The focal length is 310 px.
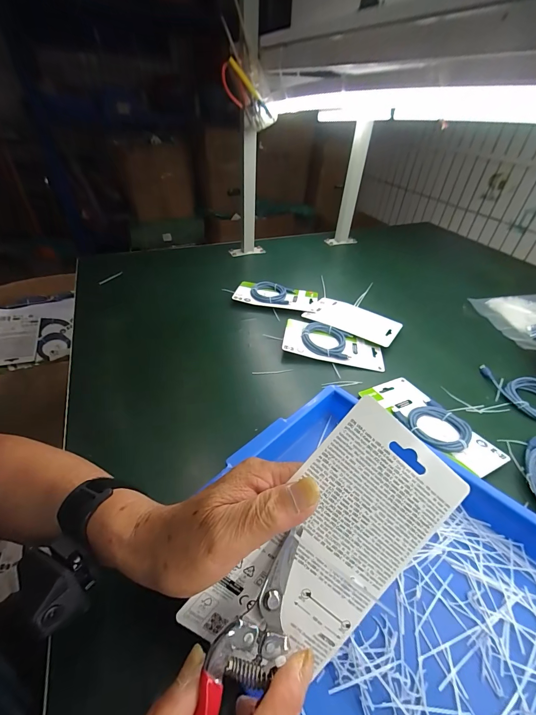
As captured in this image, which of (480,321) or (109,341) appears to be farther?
(480,321)

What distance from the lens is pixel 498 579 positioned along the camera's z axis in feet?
0.967

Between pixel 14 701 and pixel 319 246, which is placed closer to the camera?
pixel 14 701

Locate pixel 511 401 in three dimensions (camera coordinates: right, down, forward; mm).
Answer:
(381, 68, 481)

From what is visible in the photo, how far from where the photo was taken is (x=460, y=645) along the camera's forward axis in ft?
0.842

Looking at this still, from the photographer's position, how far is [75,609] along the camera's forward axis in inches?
7.81

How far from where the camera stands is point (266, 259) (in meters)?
0.899

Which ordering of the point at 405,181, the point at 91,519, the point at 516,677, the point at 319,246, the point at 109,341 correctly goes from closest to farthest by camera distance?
the point at 91,519, the point at 516,677, the point at 109,341, the point at 319,246, the point at 405,181

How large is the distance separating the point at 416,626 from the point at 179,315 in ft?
1.907

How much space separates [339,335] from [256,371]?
179 millimetres

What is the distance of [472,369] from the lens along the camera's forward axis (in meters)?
0.543

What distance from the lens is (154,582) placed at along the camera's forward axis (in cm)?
17.9

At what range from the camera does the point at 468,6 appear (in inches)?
11.57

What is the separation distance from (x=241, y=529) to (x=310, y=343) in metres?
0.412

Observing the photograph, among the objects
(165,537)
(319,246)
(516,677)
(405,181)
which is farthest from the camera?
(405,181)

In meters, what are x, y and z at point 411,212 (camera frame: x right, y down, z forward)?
(0.932, -0.944, 2.002)

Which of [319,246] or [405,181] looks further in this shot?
[405,181]

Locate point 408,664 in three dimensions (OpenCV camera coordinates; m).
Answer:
(0.112, 0.245, 0.246)

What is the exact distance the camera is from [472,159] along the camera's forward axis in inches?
60.97

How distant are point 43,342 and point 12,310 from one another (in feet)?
0.542

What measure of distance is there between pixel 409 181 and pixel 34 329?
6.923 ft

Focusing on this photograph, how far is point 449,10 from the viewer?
307 mm

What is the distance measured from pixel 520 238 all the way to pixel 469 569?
1.664 metres
